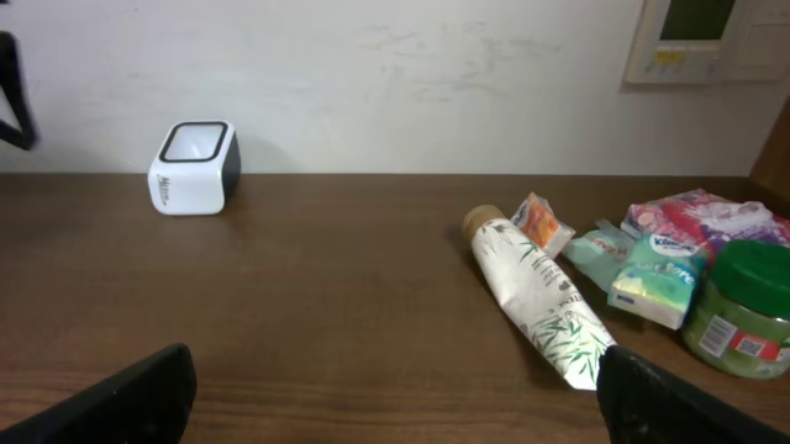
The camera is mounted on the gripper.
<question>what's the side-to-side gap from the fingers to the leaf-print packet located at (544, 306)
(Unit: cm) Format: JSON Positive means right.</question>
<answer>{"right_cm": 12.2}</answer>
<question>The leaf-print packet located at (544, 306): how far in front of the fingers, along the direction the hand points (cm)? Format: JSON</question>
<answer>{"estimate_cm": 19.2}</answer>
